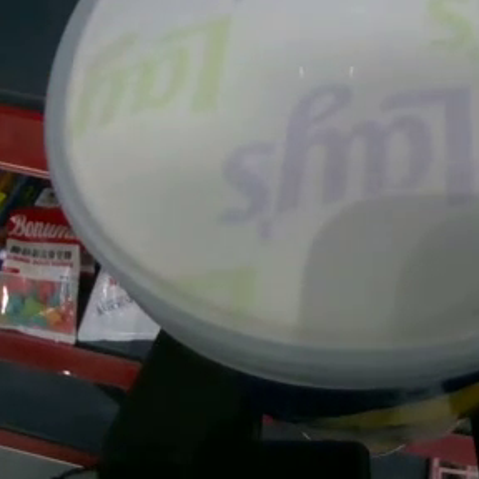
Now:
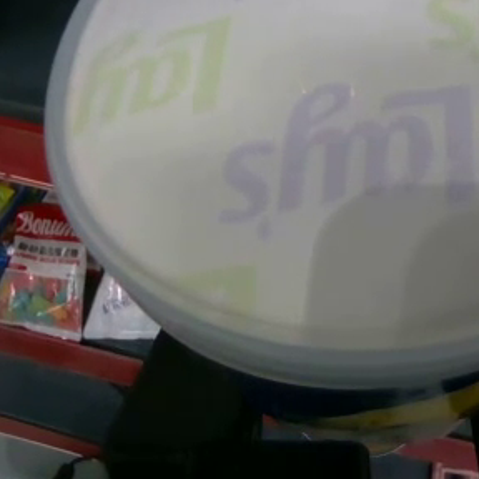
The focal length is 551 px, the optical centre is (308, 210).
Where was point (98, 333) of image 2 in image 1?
[93, 335]
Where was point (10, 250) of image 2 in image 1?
[2, 253]
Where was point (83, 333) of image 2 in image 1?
[78, 335]
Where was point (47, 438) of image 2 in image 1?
[39, 448]
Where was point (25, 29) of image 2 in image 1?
[22, 20]
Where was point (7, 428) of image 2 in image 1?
out of view
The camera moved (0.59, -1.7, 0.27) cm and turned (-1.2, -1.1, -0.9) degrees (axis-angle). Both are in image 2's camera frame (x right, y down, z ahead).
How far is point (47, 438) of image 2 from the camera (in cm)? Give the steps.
Match in image 1: (39, 448)
Lens distortion: small
Corrected for the turn = (39, 448) rotated by (1.2, 1.1, 0.9) degrees = (51, 428)
Shift in y = 428 - 438 = -10 px
Pixels from centre = 428 - 210 = 218 px
Depth = (focal length * move down - pixels from centre * move ahead) / shift = (551 * (-1.7) - 218 * 0.27) / (-10) = (-936.7 - 58.86) / (-10) = -995.56 / (-10) = 99.6 cm
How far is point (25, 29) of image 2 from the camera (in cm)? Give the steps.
Match in image 1: (22, 20)
Lens distortion: small
Corrected for the turn = (22, 20) rotated by (1.2, 1.1, 0.9) degrees = (36, 5)
Shift in y = 5 - 29 = -24 px
Pixels from centre = 5 - 210 = -205 px
Depth = (focal length * move down - pixels from centre * move ahead) / shift = (551 * (-1.7) - (-205) * 0.27) / (-24) = (-936.7 - (-55.35)) / (-24) = -881.35 / (-24) = 36.7 cm
